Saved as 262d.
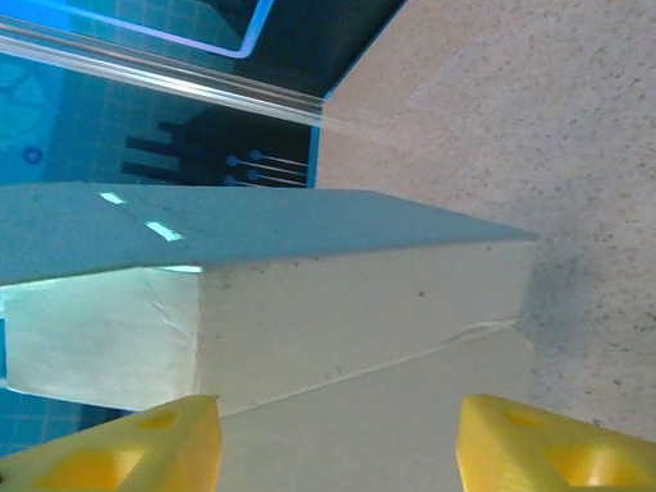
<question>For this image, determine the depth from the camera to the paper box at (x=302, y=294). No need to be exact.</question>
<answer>0.13 meters</answer>
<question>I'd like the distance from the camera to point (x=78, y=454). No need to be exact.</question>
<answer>0.07 meters</answer>
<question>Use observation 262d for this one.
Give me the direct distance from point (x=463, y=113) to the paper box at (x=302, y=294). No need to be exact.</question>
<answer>0.36 meters</answer>
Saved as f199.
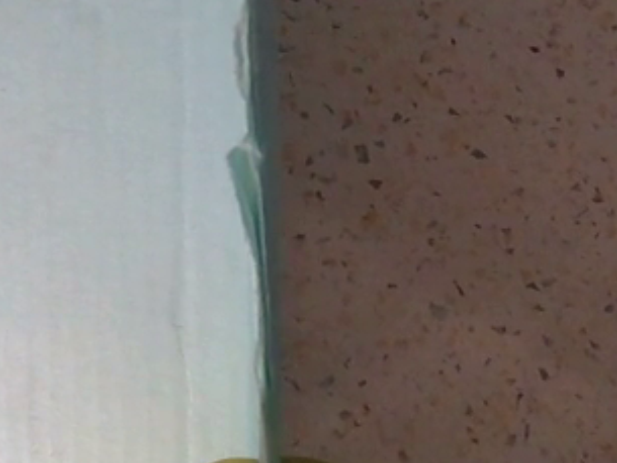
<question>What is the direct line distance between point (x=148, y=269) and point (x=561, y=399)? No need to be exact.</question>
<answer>0.10 meters</answer>
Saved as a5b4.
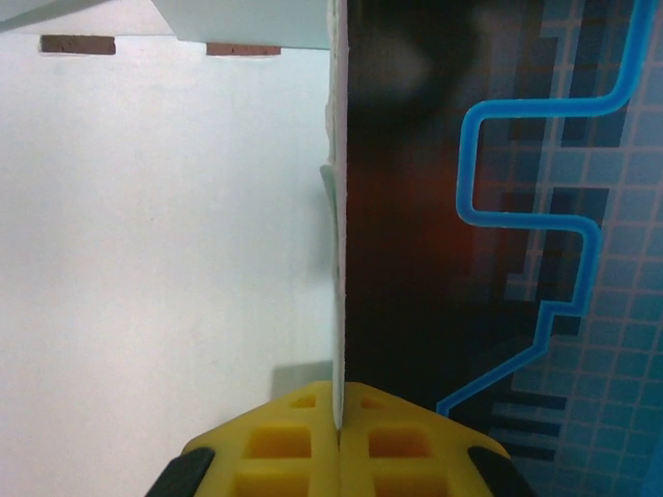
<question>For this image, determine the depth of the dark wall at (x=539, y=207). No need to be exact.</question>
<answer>0.43 meters</answer>
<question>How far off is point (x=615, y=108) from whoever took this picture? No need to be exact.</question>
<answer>0.38 meters</answer>
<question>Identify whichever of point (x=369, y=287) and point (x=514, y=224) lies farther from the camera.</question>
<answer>point (x=369, y=287)</answer>
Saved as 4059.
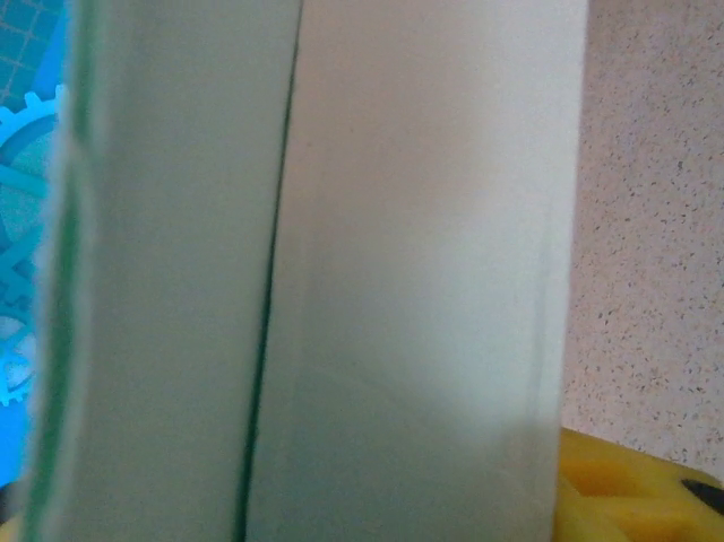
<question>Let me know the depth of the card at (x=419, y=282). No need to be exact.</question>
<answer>0.06 meters</answer>
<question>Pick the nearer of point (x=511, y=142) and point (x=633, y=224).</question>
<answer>point (x=511, y=142)</answer>
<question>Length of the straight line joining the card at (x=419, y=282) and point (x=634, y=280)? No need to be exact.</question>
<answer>0.28 meters</answer>
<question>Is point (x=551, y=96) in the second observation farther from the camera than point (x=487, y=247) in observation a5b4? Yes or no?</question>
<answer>no</answer>
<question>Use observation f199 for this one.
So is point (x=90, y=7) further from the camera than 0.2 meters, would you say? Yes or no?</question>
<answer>no</answer>
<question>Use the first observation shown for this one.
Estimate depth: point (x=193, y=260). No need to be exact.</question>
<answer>0.11 meters</answer>
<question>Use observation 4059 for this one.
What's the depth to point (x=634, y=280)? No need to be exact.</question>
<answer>0.28 meters</answer>
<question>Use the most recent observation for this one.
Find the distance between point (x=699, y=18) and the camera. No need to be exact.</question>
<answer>0.31 meters</answer>
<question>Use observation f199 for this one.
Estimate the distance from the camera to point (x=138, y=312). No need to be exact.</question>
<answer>0.14 meters</answer>
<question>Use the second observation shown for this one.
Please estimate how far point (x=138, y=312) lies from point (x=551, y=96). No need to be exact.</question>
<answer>0.12 meters</answer>
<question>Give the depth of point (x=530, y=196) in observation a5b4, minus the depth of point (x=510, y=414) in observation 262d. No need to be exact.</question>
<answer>0.35 meters</answer>
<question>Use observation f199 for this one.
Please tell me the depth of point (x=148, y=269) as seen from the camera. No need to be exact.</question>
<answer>0.14 meters</answer>
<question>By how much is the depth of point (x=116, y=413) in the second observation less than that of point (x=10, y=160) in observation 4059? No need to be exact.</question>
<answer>0.28 meters</answer>
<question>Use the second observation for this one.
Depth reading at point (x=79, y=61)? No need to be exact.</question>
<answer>0.15 meters</answer>
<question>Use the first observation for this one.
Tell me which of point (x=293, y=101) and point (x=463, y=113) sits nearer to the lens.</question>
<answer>point (x=463, y=113)</answer>
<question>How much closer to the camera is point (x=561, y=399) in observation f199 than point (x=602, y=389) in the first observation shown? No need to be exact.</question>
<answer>0.09 meters</answer>
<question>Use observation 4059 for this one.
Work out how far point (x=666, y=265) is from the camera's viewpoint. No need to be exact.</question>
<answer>0.26 meters</answer>
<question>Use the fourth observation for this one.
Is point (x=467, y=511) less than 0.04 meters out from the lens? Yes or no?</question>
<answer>no</answer>
